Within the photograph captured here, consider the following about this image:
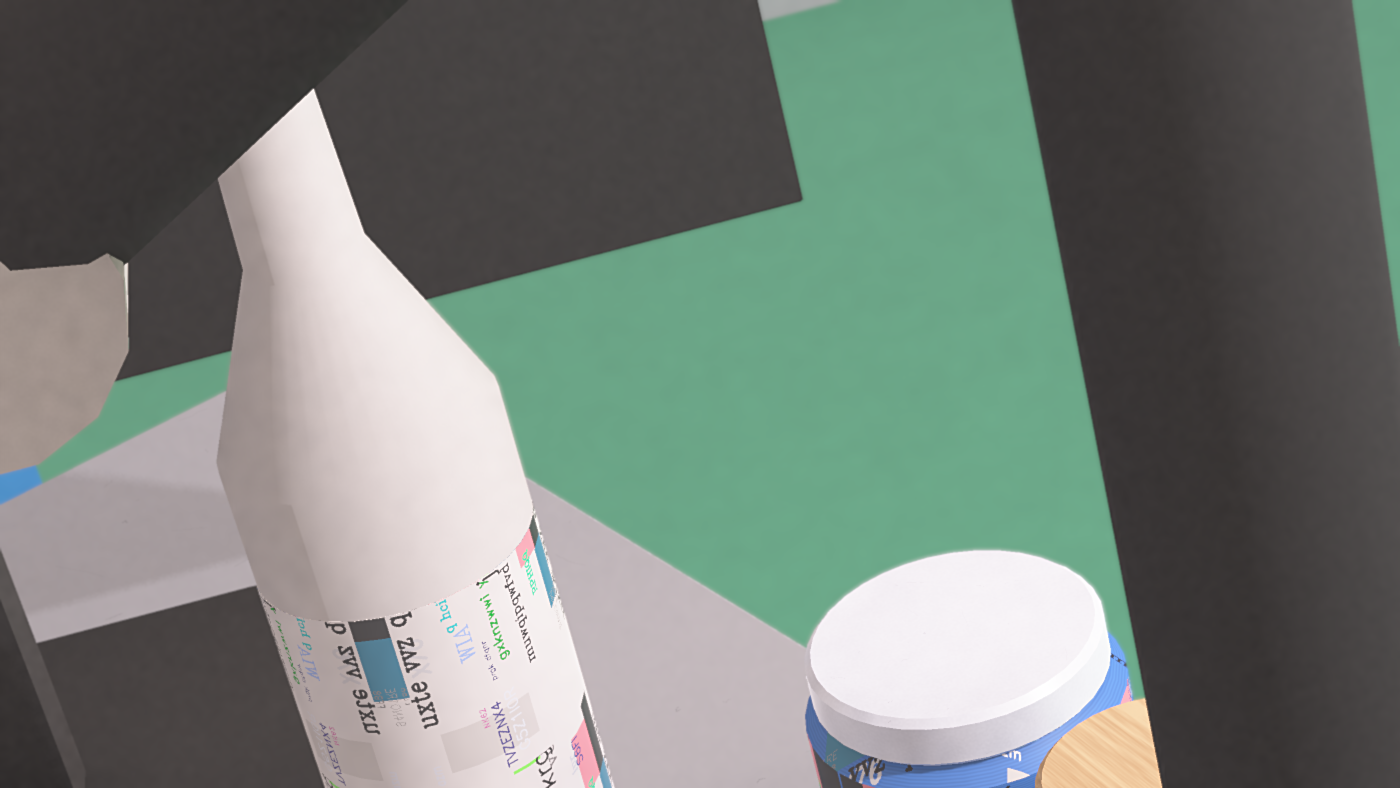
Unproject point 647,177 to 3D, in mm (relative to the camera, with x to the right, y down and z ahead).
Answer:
(-16, -66, 1007)

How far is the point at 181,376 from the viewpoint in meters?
3.043

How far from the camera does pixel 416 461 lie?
831 millimetres

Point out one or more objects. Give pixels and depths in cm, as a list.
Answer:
- bottle (386, 504): 83.1 cm

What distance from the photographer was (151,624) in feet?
3.759

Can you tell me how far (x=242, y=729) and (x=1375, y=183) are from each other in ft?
2.045

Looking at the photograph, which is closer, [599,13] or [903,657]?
[903,657]

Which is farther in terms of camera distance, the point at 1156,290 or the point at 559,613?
the point at 559,613

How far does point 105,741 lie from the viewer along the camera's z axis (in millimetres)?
1087

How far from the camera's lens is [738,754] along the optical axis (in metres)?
1.021

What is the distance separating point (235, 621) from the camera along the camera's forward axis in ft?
3.725

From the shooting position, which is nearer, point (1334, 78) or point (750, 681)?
point (1334, 78)

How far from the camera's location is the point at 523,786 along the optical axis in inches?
34.64

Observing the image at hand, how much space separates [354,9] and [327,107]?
0.429 m

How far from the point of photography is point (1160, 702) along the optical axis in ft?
1.862

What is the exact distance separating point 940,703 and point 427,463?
144 millimetres

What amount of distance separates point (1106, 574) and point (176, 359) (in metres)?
1.499

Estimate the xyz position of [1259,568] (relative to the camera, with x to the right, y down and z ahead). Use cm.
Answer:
(9.1, 2.8, 53.7)
